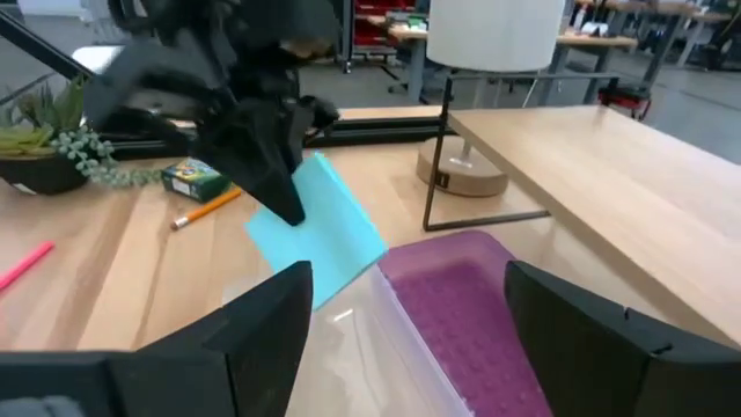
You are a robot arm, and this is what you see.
- Fingertips to the pencil @ <181, 221>: how far? Answer in inches.
= 15.3
